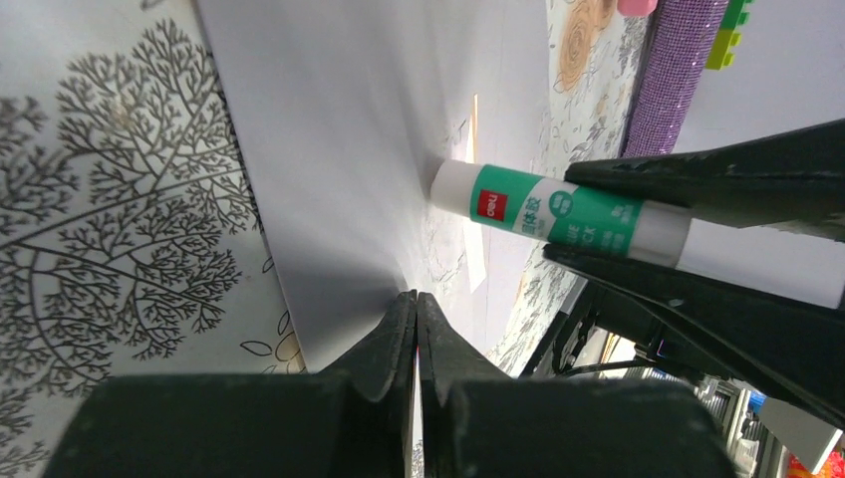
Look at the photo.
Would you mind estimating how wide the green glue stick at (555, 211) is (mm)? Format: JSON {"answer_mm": 18}
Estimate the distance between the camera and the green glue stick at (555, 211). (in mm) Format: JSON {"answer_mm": 121}
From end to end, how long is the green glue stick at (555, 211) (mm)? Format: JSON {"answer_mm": 76}
